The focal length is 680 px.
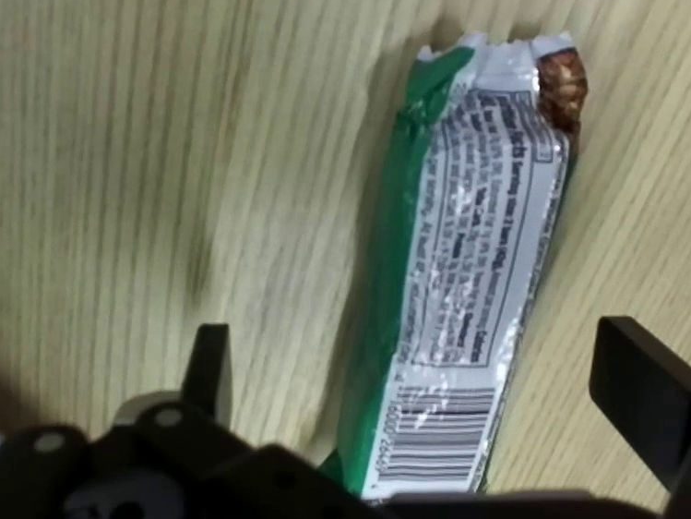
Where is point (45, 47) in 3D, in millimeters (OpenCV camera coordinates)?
(-69, -49, 152)

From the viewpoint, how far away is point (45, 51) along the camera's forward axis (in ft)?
0.499

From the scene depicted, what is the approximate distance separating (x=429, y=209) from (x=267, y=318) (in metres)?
0.060

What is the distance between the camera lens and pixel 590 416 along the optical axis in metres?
0.223

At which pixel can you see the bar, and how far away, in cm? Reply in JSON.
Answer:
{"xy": [473, 242], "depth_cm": 15.9}

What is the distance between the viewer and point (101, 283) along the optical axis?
0.581 ft

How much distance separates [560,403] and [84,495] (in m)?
0.160

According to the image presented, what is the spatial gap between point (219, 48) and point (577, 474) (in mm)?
178

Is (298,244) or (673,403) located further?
(298,244)

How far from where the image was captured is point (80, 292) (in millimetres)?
177

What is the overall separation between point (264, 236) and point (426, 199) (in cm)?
4.7

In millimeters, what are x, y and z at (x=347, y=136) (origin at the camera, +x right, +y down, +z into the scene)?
(0, -31, 172)

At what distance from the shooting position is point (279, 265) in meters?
0.184

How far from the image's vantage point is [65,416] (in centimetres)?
19.2

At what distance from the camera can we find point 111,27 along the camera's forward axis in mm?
152

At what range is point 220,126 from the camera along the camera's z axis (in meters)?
0.166

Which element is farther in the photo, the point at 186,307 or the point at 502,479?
the point at 502,479

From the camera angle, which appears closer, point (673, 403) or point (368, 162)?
point (673, 403)
